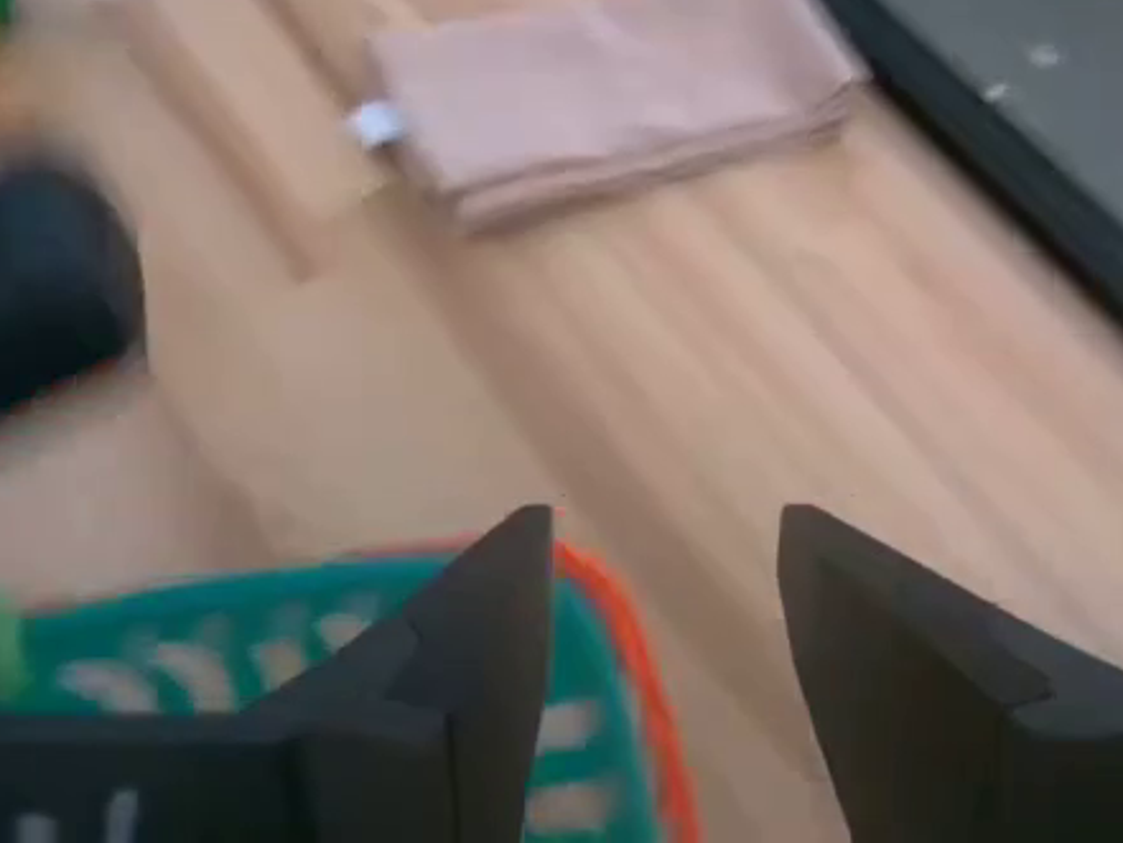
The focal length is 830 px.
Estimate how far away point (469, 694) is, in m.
0.061
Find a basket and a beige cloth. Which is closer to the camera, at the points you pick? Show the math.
Basket: at (189, 648), depth ≈ 28.4 cm
Beige cloth: at (592, 100), depth ≈ 41.7 cm
Compare the depths: 28.4 < 41.7
Closer: basket
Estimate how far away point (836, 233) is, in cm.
41.7
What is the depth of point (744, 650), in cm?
32.9
